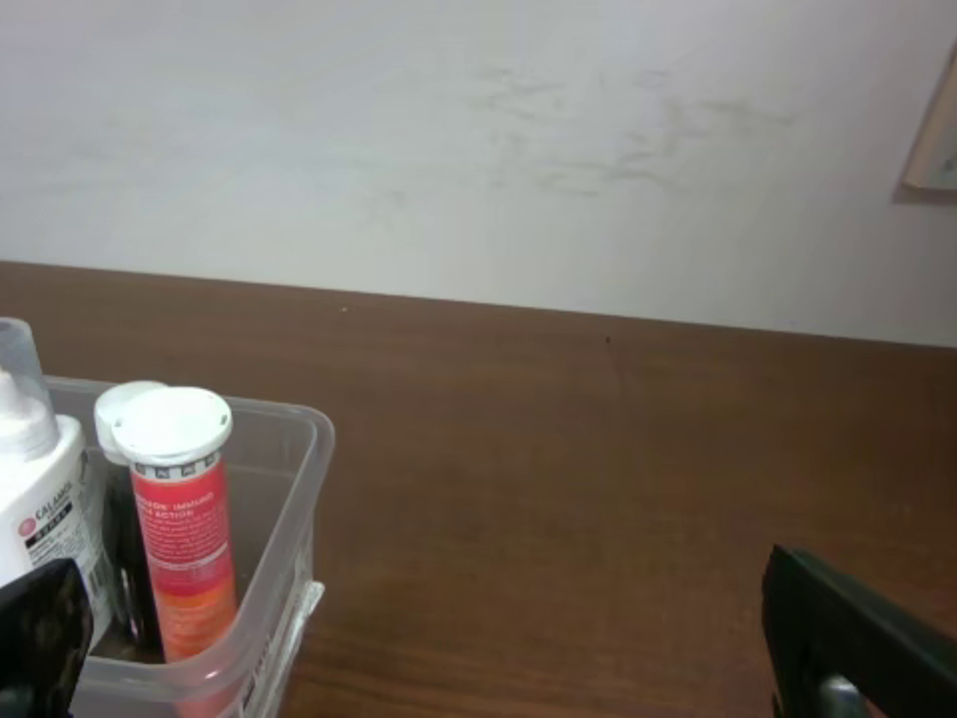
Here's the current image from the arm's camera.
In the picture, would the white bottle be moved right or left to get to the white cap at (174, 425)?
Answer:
right
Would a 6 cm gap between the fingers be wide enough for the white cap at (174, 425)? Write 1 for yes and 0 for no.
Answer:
1
